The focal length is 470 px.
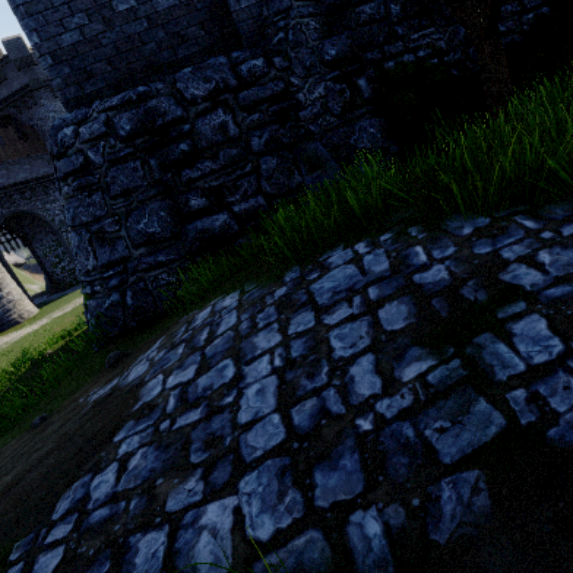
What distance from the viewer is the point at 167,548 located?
2198 mm

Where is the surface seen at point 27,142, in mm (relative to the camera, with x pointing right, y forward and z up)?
(-19302, 39174, 10754)

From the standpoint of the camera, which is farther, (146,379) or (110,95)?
(110,95)

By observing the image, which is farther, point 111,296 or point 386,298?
point 111,296

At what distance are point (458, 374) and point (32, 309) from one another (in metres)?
36.0

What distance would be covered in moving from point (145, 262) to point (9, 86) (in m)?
38.0

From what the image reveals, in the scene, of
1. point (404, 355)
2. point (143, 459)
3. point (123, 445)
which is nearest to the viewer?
point (404, 355)

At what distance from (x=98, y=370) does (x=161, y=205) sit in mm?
3046

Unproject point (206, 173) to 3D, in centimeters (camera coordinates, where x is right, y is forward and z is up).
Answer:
(-132, 847, 193)

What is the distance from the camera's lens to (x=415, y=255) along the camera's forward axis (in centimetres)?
339

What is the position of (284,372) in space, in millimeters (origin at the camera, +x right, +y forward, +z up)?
(-2, 2972, -549)

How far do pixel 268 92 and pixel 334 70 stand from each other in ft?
4.02

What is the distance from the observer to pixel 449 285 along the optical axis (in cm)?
288

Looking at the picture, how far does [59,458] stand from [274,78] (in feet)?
22.6

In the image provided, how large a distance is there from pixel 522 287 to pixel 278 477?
5.57ft

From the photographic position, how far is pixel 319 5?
841 centimetres

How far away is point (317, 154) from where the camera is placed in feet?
25.3

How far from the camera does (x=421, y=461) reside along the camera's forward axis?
1.97m

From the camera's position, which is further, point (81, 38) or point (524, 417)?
point (81, 38)

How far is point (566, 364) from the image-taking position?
1974 mm

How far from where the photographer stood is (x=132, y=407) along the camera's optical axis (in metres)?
3.70

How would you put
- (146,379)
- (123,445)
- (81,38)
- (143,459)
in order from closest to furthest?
(143,459)
(123,445)
(146,379)
(81,38)

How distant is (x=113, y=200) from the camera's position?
8169 mm
